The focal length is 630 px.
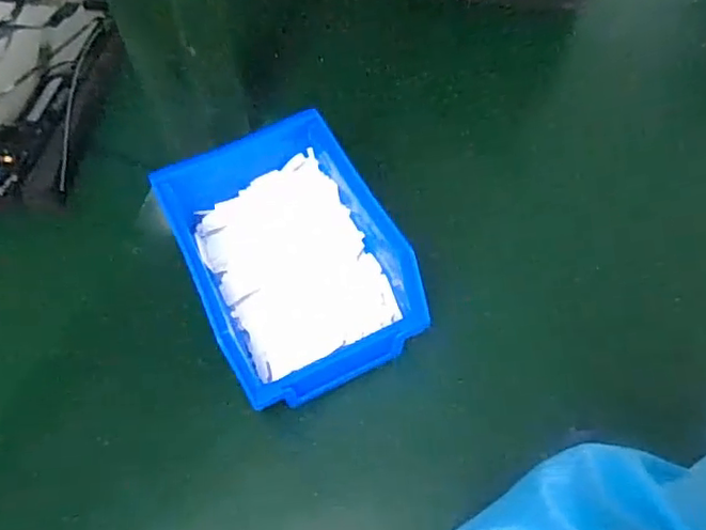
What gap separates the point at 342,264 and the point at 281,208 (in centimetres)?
5.3

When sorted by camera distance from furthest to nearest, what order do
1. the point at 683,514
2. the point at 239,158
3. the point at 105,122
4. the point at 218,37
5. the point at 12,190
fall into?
the point at 218,37, the point at 105,122, the point at 12,190, the point at 239,158, the point at 683,514

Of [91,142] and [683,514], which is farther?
[91,142]

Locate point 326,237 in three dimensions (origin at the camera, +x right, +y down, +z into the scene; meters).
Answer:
(-0.016, -0.016, 0.379)

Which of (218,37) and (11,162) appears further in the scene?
(218,37)

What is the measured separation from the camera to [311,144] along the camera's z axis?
38.4 centimetres

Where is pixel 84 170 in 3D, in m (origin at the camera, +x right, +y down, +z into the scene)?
(-0.194, -0.068, 0.451)

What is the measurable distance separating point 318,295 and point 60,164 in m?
0.224

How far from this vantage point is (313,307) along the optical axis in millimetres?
360

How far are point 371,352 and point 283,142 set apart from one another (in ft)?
0.453

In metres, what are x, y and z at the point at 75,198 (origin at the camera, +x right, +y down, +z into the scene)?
(-0.197, -0.047, 0.443)

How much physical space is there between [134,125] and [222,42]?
0.108 meters

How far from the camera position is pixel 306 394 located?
1.096ft

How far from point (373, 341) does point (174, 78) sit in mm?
291

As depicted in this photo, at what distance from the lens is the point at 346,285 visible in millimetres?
365

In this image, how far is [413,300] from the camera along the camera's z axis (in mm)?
336

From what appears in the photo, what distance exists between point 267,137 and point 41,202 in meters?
0.175

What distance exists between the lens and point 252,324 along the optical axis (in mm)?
352

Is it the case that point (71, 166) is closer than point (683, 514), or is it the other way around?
point (683, 514)

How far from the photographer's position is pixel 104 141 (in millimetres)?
463

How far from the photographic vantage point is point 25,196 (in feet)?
1.396

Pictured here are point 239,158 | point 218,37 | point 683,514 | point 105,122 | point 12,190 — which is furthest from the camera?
point 218,37

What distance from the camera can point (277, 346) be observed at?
0.349 metres
